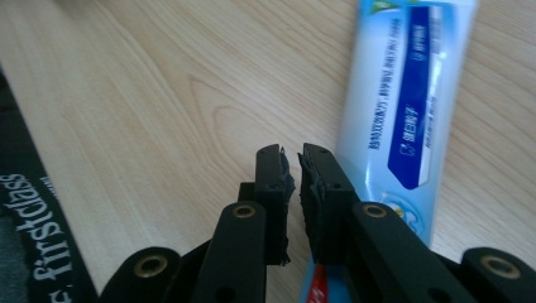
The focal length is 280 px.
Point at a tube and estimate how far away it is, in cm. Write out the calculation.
Position in the image: (405, 95)
Endpoints: (347, 102), (448, 121)
Apparent size = √((448 − 347)² + (121 − 102)²) = 103 px
Real size ≈ 4.2 cm
Distance from the camera = focal length × real size ÷ apparent size = 280 × 4.2 ÷ 103 = 11.4 cm
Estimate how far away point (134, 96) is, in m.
0.170
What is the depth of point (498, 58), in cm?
13.6
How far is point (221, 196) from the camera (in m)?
0.134
